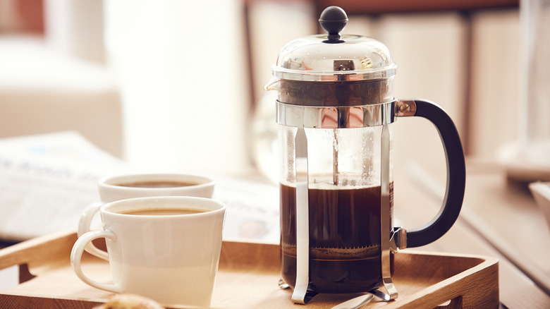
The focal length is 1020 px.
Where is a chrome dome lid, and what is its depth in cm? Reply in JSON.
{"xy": [333, 54], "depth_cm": 77.6}
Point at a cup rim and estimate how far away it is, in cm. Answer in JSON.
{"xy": [168, 204], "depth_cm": 82.1}
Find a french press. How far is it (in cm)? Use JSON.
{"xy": [347, 163], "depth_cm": 80.9}
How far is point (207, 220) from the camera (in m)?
0.775
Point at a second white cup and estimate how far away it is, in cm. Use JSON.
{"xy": [142, 190], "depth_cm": 88.3}
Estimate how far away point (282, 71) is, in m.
0.795
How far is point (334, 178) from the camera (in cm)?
80.6
